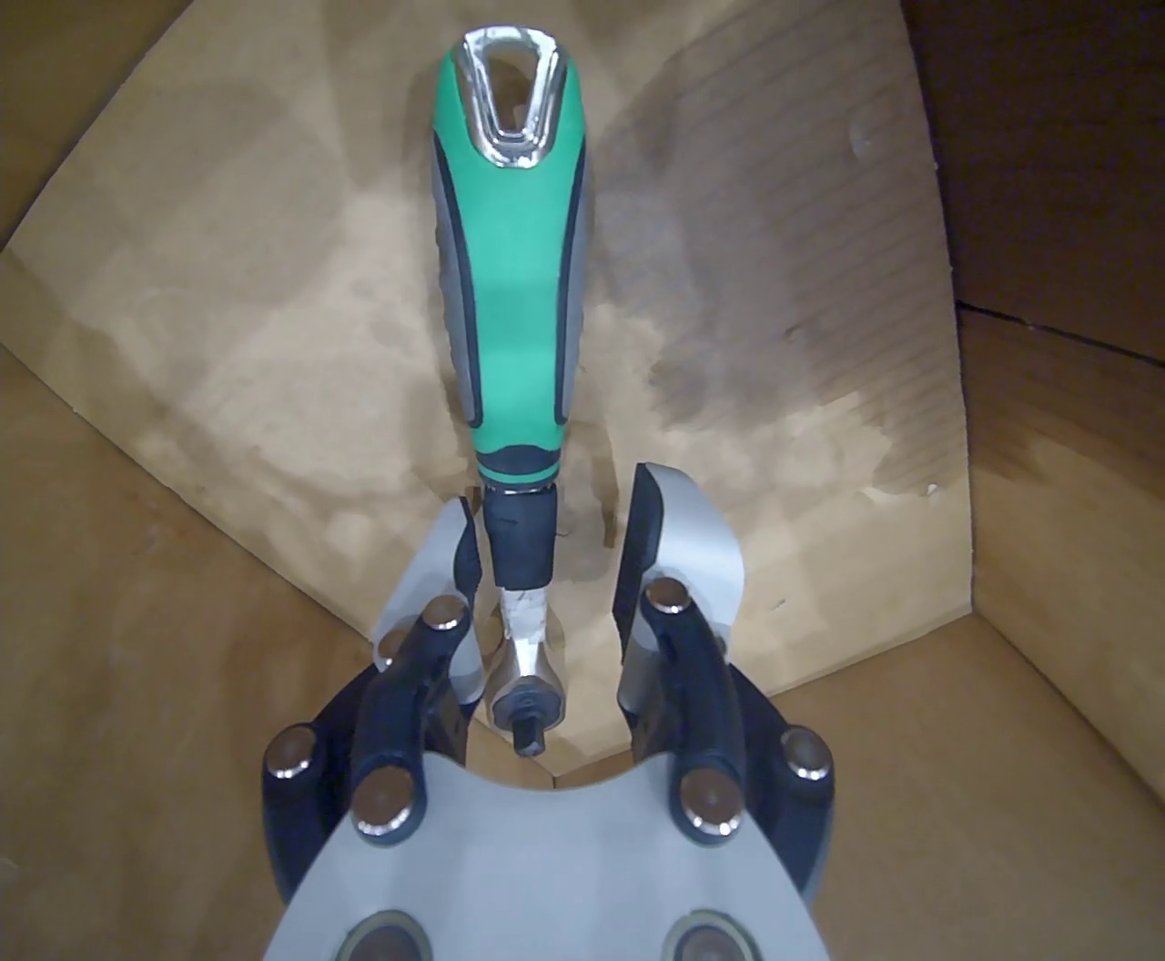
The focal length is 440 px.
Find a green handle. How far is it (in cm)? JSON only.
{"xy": [511, 228], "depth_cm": 7.5}
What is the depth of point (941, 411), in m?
0.13
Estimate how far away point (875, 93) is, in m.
0.09
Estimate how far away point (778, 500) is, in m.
0.14
